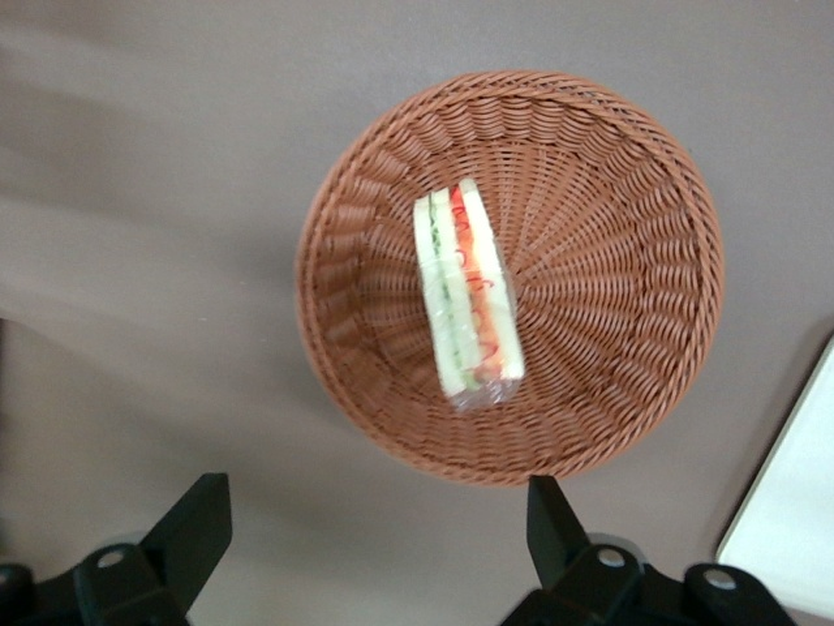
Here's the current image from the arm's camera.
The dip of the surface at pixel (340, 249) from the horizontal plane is 61°.
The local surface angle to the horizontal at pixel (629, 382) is 61°.
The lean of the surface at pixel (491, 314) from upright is 52°.
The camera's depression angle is 75°.
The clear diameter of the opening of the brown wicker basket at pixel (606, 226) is 27.3 cm.
